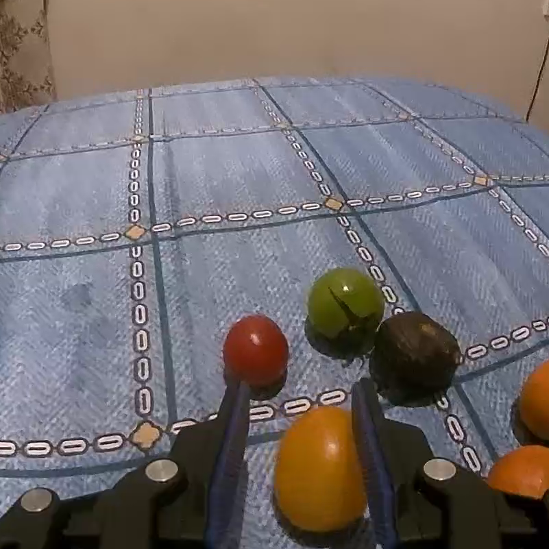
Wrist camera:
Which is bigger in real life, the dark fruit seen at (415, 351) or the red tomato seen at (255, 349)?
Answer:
the dark fruit
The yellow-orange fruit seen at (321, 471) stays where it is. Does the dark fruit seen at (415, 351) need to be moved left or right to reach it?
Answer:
left
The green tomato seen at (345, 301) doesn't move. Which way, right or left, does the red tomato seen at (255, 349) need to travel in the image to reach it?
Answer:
right
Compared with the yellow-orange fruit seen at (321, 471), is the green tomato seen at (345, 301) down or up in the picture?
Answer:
up
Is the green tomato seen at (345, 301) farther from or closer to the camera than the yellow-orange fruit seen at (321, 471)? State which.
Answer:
farther
